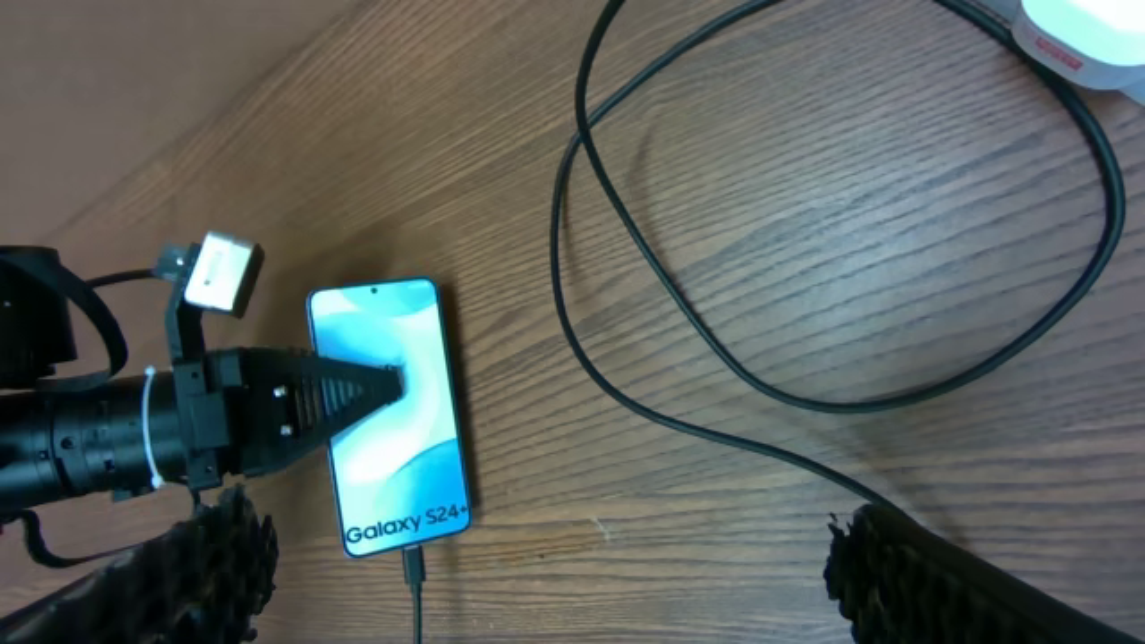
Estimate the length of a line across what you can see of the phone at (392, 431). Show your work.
Real span ≈ 15.9 cm
Edges: (371, 282), (409, 544)
Apparent span = √((409 - 371)² + (544 - 282)²) = 265 px
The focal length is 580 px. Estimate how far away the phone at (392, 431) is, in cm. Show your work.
Distance from the camera = focal length · real span / apparent span = 580 · 15.9 / 265 = 34.8 cm
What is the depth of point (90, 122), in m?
0.49
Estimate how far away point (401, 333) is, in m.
0.36
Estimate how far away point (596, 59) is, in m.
0.33
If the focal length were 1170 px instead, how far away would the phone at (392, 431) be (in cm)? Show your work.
Distance from the camera = focal length · real span / apparent span = 1170 · 15.9 / 265 = 70.2 cm
